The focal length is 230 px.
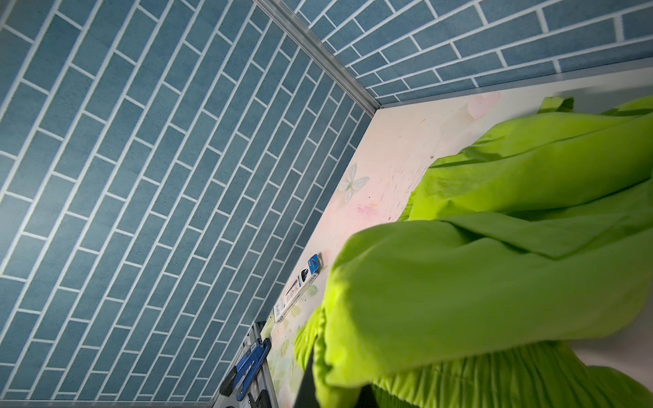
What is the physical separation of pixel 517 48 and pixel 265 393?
789 millimetres

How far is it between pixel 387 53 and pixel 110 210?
680 mm

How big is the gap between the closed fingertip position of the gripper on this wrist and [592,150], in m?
0.269

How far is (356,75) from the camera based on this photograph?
2.046ft

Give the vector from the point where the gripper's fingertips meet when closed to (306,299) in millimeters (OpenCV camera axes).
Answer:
(-63, 150, 476)

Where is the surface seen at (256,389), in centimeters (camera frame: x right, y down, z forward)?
(-19.5, 42.0, 58.5)

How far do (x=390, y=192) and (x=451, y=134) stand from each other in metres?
0.150

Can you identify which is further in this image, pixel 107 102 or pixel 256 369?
pixel 256 369

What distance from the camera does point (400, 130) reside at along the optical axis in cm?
54.6

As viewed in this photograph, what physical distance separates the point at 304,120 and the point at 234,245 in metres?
0.380

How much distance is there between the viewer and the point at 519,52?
13.51 inches

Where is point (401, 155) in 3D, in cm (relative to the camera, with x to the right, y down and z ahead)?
(15.2, -11.8, 50.9)

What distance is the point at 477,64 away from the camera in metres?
0.399

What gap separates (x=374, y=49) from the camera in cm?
49.9

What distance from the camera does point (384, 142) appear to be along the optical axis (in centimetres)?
57.8

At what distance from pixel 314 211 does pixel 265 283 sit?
0.257 meters

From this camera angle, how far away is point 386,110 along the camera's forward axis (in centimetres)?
62.1

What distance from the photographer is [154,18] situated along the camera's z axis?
1.514ft

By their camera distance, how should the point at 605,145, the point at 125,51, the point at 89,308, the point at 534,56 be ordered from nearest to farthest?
the point at 605,145 → the point at 534,56 → the point at 125,51 → the point at 89,308

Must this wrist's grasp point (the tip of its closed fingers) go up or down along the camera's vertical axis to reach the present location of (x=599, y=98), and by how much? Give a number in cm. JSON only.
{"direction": "up", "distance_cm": 18.1}

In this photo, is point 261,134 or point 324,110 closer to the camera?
point 261,134

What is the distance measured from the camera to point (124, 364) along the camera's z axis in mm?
596

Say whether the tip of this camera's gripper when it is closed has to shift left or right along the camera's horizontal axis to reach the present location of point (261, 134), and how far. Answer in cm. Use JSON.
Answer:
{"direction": "left", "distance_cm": 18.4}

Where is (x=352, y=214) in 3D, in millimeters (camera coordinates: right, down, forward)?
(49, 5, 562)

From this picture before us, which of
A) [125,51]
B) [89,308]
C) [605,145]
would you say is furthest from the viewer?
[89,308]

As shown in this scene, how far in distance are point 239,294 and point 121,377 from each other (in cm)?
34.0

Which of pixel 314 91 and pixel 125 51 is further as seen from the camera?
pixel 314 91
